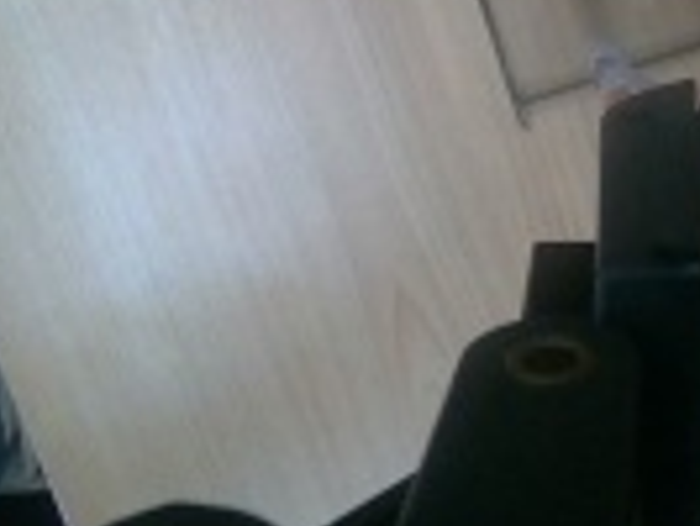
Let me know the depth of pixel (x=202, y=318).
=> 39 centimeters
distance from pixel (x=381, y=92) to pixel (x=202, y=318)?
=> 9 centimeters
Report the depth value at pixel (x=144, y=7).
=> 37 centimeters
Tell me the distance between the camera and pixel (x=186, y=155).
=> 38 centimeters
